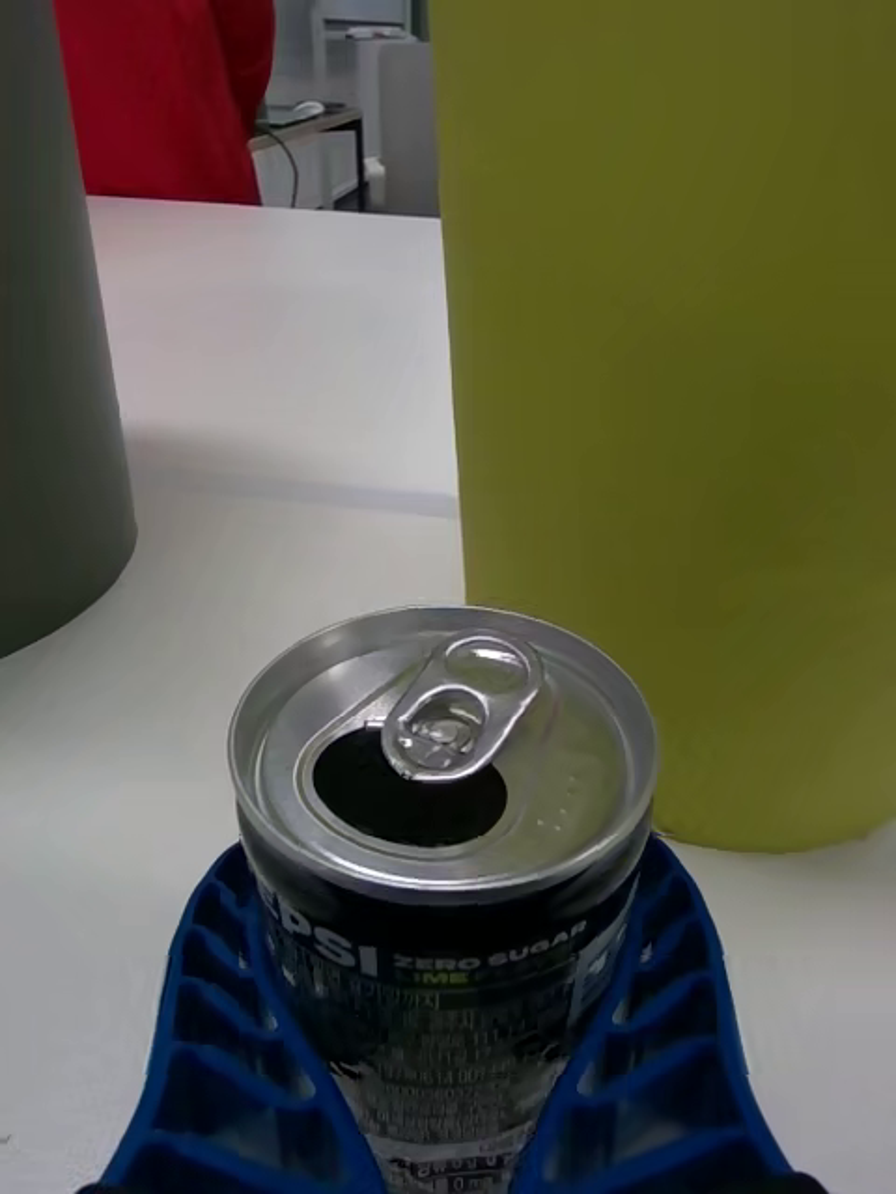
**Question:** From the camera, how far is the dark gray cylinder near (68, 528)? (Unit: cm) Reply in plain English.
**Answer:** The camera is 25.4 cm from the dark gray cylinder near (68, 528).

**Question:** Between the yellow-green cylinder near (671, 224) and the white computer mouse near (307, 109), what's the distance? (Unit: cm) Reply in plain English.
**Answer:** It's about 272.9 cm.

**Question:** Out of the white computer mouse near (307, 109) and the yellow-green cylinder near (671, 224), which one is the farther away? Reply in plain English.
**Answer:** The white computer mouse is farther.

